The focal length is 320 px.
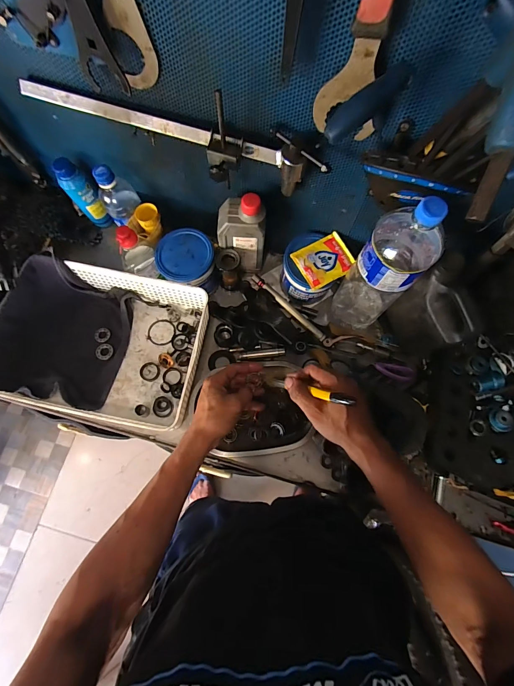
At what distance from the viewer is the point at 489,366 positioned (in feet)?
1.81

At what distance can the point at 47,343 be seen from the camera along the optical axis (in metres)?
0.58

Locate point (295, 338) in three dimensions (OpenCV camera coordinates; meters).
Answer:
(0.073, -0.009, 0.611)

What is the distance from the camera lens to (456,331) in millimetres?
457

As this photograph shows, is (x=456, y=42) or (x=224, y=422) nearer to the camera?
(x=456, y=42)

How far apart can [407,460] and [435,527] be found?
209mm

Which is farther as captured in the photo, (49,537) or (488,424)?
(49,537)

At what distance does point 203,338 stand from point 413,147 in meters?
0.43

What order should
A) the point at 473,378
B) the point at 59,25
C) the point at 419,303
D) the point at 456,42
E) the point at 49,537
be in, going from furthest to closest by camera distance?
1. the point at 49,537
2. the point at 473,378
3. the point at 419,303
4. the point at 59,25
5. the point at 456,42

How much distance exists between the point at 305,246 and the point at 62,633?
1.917ft

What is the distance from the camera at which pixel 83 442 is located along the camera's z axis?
135.3cm

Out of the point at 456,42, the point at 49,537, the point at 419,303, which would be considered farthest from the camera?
the point at 49,537

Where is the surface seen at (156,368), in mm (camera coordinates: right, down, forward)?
(-185, 46, 593)

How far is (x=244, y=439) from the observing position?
56.0 cm

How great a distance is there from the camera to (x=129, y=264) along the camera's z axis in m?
0.58

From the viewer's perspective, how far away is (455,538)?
35.4 centimetres

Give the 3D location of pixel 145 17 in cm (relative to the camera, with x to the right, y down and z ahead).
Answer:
(-12.0, -34.8, 34.6)

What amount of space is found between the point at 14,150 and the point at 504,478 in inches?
38.08

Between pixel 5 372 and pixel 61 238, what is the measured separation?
28.0 centimetres

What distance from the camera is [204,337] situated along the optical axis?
2.009 feet

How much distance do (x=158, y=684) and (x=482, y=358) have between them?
0.60 m

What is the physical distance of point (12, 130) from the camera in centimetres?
54.2

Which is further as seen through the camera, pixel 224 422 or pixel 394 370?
pixel 394 370
